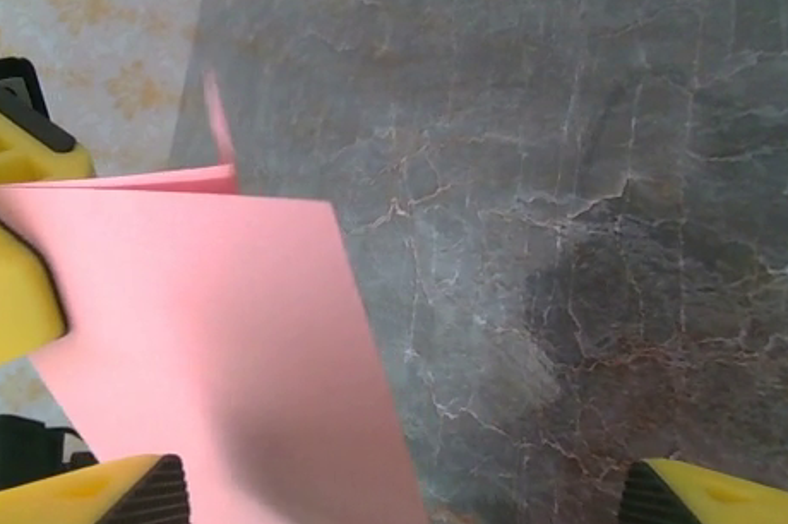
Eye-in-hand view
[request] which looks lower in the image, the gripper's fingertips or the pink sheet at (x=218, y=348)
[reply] In the image, the gripper's fingertips appear lower than the pink sheet at (x=218, y=348).
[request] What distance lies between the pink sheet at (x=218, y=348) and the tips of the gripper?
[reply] It measures 3.2 centimetres.
